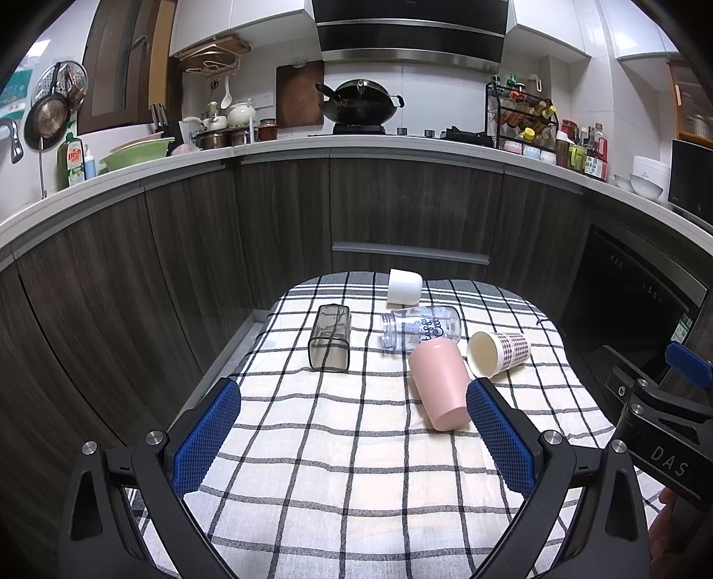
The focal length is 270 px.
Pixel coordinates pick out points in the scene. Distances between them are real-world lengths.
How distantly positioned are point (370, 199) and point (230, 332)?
76.2 cm

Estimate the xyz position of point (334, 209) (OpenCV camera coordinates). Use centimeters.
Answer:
(-6.7, -32.9, 93.5)

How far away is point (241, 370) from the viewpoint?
0.392 metres

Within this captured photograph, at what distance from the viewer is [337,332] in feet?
1.250

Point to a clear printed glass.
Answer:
[420, 330]

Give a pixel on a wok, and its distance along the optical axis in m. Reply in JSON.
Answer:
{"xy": [360, 105], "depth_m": 0.852}

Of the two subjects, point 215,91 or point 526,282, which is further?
point 215,91

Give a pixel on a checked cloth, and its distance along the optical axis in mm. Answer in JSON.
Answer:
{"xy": [338, 454], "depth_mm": 282}

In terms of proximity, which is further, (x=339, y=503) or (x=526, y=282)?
(x=526, y=282)

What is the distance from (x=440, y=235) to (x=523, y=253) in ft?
1.127

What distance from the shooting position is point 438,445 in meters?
0.288

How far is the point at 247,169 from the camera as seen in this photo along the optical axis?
0.889 metres

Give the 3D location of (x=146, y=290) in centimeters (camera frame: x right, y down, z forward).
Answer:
(-55.2, -3.3, 57.9)

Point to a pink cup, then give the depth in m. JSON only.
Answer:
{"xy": [439, 388], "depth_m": 0.302}

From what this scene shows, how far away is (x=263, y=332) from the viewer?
480 millimetres

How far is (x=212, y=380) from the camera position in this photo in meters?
0.931

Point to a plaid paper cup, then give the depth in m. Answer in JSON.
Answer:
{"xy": [499, 351], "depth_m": 0.345}

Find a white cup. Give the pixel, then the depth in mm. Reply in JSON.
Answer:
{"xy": [403, 287], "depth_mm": 516}

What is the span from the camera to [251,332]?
1.229 m

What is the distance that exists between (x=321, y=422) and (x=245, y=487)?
0.427 ft

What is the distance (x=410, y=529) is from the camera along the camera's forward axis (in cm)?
19.9

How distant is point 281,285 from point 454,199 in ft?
2.519

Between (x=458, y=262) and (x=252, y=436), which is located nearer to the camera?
(x=252, y=436)
